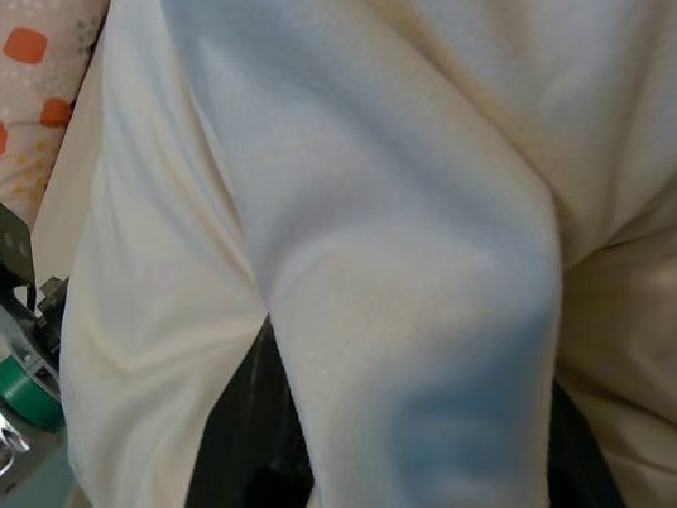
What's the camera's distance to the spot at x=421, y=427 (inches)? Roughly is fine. 2 inches
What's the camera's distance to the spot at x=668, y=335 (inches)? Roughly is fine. 3 inches
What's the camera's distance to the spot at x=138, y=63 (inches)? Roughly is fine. 5 inches
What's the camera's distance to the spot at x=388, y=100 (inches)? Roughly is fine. 2 inches
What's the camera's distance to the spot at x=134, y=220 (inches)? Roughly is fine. 5 inches
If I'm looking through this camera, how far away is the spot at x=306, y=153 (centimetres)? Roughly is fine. 6 centimetres
